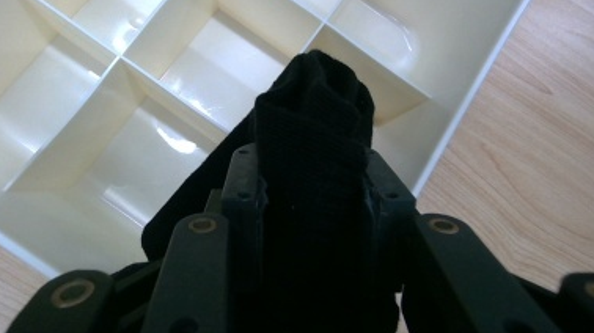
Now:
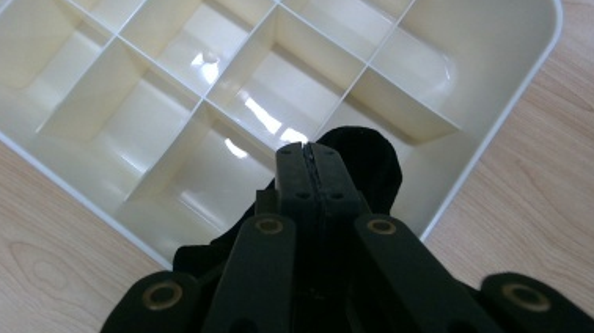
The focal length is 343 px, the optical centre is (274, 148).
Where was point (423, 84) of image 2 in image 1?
[383, 60]
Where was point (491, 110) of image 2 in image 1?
[465, 74]
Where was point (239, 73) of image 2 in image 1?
[170, 36]
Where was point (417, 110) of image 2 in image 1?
[380, 80]
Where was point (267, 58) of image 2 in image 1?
[208, 26]
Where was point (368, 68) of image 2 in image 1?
[325, 26]
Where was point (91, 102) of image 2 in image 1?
out of view
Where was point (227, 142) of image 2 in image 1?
[157, 123]
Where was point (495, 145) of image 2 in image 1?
[460, 128]
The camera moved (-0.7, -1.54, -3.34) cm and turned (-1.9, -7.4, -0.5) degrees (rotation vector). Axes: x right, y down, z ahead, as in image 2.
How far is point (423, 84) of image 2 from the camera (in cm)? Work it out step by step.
In image 1: (383, 60)
Lens distortion: small
With the camera's turn undone = (383, 60) rotated by (1.9, 7.4, 0.5) degrees = (436, 44)
Parallax in y = 44 - 84 = -40 px
Pixels from centre = 44 - 148 = -104 px
Depth = (focal length · move down - pixels from centre · move ahead) / parallax = (343 · (-1.54) - (-104) · (-3.34)) / (-40) = (-528.22 - 347.36) / (-40) = -875.58 / (-40) = 21.9 cm
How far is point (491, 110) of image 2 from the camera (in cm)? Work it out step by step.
In image 1: (465, 74)
Lens distortion: small
With the camera's turn undone = (465, 74) rotated by (1.9, 7.4, 0.5) degrees = (531, 57)
Parallax in y = 57 - 110 = -53 px
Pixels from centre = 57 - 148 = -91 px
Depth = (focal length · move down - pixels from centre · move ahead) / parallax = (343 · (-1.54) - (-91) · (-3.34)) / (-53) = (-528.22 - 303.94) / (-53) = -832.16 / (-53) = 15.7 cm
